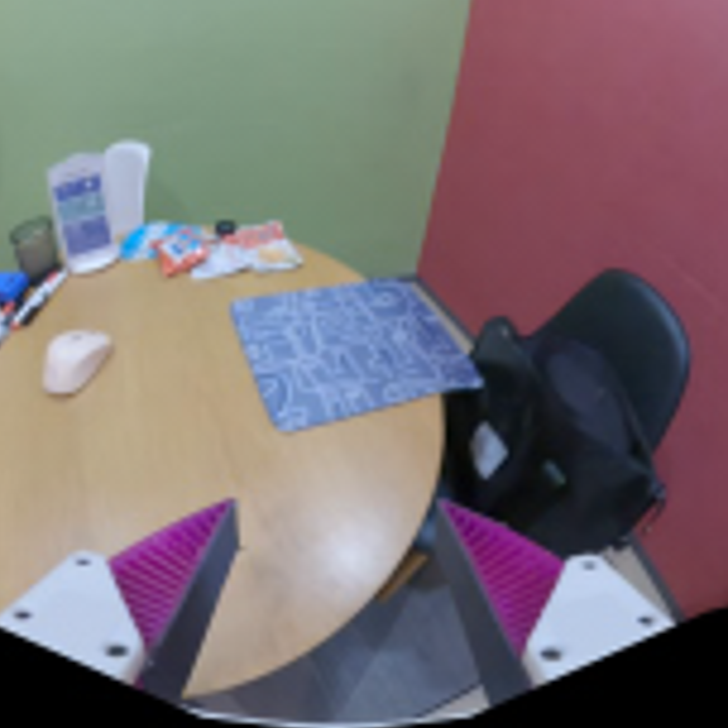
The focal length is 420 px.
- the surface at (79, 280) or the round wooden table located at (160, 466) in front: The round wooden table located at (160, 466).
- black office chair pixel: (648, 332)
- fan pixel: Not in this picture.
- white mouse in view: YES.
